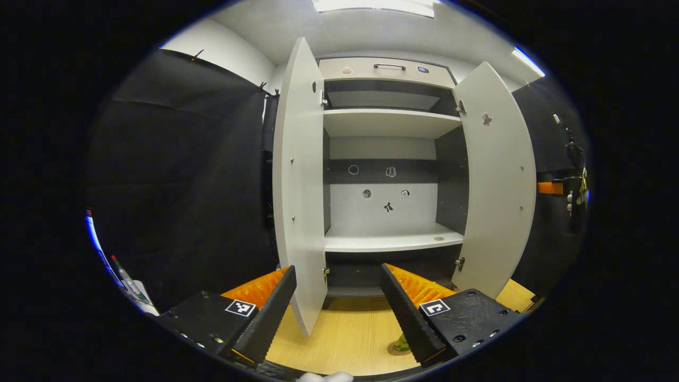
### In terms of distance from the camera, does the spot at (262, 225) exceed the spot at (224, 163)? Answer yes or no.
Yes.

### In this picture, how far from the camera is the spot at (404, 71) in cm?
40.1

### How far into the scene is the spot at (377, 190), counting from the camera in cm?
72.5

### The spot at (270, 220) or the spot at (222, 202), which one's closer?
spot at (222, 202)

